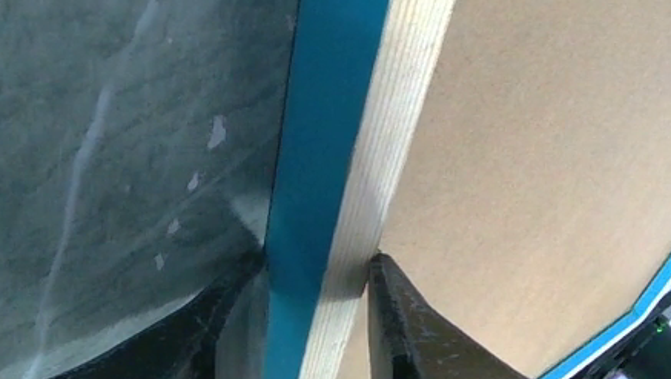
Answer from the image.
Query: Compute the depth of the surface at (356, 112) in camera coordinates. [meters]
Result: 0.110m.
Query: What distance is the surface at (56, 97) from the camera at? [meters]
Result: 0.093m.
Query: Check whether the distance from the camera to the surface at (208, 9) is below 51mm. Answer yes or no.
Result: No.
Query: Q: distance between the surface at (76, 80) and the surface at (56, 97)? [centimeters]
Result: 0.4cm.
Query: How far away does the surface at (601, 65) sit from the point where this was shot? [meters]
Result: 0.192m.
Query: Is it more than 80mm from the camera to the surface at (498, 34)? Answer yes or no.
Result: Yes.
